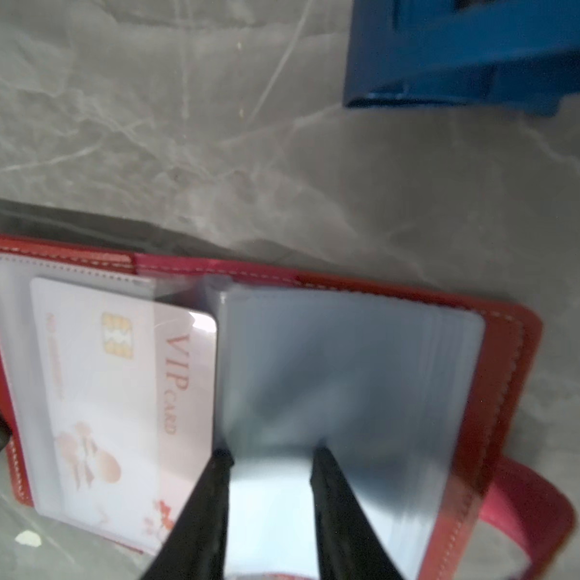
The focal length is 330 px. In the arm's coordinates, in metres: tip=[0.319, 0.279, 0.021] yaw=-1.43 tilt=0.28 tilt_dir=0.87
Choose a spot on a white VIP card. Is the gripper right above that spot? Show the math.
White VIP card: at (128, 351)
Where the gripper would land: (258, 468)
Offset right in the picture ≈ -0.037 m
Offset up in the picture ≈ 0.032 m
Picture right, in the arm's axes = (cos(yaw), sin(yaw)) = (cos(-1.43), sin(-1.43)) = (0.140, -0.990)
Picture up, in the arm's axes = (-sin(yaw), cos(yaw)) = (0.990, 0.140)
Move = offset right × picture right + offset up × picture up = -0.037 × (0.140, -0.990) + 0.032 × (0.990, 0.140) = (0.026, 0.041) m
New position = tip + move = (0.319, 0.279) + (0.026, 0.041) = (0.345, 0.320) m
Length of the move = √(0.026² + 0.041²) = 0.049 m
Lined up (within 0.02 m)? 0.049 ≥ 0.02, so no
